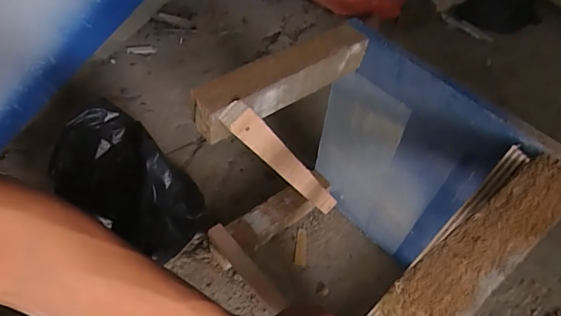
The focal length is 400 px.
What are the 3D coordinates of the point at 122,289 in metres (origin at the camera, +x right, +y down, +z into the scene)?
(-0.116, 0.097, 0.299)

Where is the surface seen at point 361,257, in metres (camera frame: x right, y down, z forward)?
(0.117, 0.144, 0.583)

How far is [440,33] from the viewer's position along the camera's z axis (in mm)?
1042

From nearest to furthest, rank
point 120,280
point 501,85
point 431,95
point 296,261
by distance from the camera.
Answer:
1. point 120,280
2. point 431,95
3. point 296,261
4. point 501,85

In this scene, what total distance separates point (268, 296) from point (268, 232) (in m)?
0.093

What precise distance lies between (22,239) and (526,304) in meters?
0.600

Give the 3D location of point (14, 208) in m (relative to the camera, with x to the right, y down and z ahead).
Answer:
(-0.170, 0.032, 0.260)

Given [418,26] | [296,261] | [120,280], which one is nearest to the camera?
[120,280]

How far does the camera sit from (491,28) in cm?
107.5

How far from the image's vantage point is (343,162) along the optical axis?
1.900ft

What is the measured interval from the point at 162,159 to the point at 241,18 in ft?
1.885

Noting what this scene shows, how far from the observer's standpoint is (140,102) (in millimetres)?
776

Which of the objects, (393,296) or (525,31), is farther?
(525,31)

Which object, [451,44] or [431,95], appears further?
[451,44]

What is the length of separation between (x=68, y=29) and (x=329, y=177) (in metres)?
0.531

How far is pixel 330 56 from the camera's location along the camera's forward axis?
1.340 ft

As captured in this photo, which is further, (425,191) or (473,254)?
(425,191)

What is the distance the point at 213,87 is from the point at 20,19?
532 millimetres

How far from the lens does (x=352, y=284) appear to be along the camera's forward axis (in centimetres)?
55.1

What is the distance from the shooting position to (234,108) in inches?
13.74

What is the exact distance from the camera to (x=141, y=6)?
35.66 inches

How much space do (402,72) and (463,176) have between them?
0.412ft

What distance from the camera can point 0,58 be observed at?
2.121 ft
